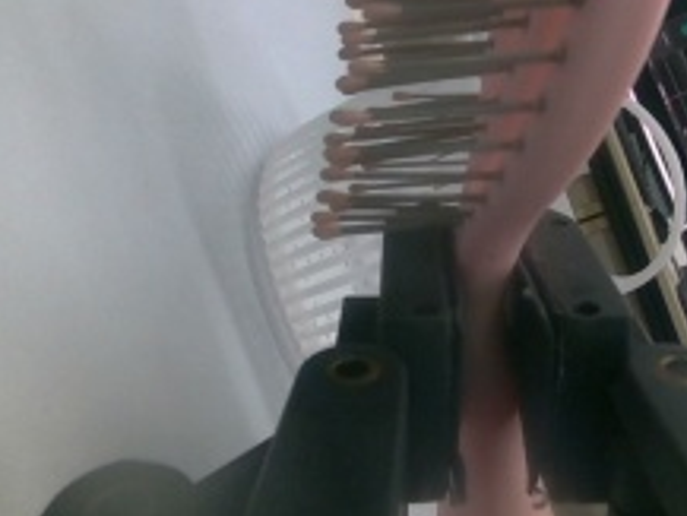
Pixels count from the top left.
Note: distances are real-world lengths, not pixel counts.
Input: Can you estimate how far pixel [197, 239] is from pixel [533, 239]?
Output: ~15.0 centimeters.
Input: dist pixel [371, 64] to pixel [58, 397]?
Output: ~11.8 centimeters.
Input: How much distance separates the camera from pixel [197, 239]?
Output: ~22.3 centimeters.
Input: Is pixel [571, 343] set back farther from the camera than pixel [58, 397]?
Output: No.
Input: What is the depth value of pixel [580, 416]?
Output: ~7.5 centimeters.
